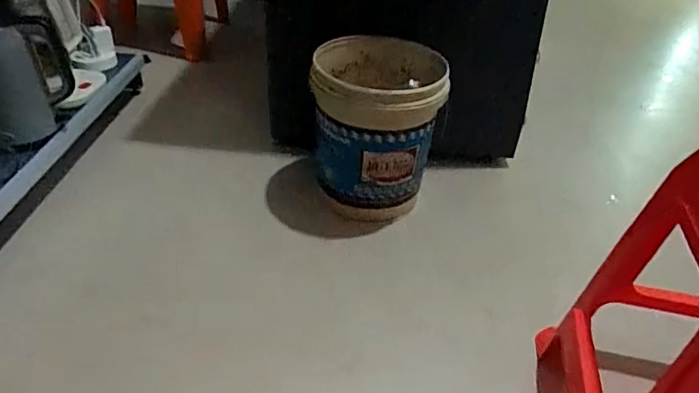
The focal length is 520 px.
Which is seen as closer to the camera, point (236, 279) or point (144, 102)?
point (236, 279)

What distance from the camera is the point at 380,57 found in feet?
3.677

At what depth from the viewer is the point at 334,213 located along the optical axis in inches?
44.45

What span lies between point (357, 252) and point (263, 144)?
1.298 feet

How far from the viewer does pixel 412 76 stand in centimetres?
111.1

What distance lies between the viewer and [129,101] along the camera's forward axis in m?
1.339

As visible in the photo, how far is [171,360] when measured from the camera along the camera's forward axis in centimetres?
103.6

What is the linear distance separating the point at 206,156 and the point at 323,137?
40.9 cm

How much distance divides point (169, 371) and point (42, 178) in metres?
0.449

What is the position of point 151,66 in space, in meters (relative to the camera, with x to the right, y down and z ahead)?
(-0.520, -0.343, 1.364)

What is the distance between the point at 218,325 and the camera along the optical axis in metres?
1.066

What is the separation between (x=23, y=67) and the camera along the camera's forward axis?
1.016 metres

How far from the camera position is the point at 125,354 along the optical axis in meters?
1.034

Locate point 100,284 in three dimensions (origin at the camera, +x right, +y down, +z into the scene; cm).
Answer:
(-51.7, 18.3, 108.4)

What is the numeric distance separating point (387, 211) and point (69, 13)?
2.812 ft

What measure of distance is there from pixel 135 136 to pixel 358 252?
2.093 ft

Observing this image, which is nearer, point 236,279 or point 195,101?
point 236,279

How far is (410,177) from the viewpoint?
41.90 inches

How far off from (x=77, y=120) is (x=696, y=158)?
1.117 metres

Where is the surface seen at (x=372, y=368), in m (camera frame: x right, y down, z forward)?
(0.046, 0.346, 1.046)

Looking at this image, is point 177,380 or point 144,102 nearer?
point 177,380
